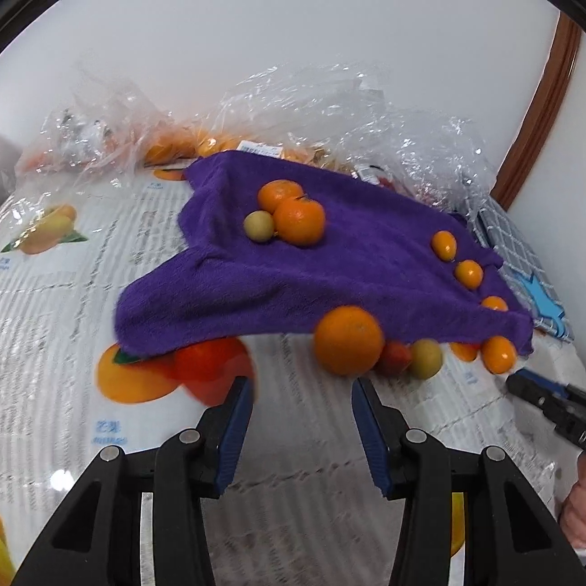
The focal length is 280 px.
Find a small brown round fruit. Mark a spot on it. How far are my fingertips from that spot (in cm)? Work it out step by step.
Where the fingertips would meet: pixel (301, 384), depth: about 13.1 cm
Small brown round fruit: pixel (258, 224), depth: about 20.0 cm
Forward = object depth - fingertip depth = 20.0 - 13.1 = 6.9 cm
Right of the fingertips: about -3.3 cm
Down from the fingertips: about -10.1 cm
Total distance = sqrt(forward^2 + right^2 + down^2) = sqrt(6.9^2 + (-3.3)^2 + (-10.1)^2) = 12.7 cm
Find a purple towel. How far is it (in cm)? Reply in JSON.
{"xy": [375, 261], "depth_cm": 24.8}
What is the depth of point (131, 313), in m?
0.118
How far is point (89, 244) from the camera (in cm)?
15.9
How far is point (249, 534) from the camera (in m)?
0.086
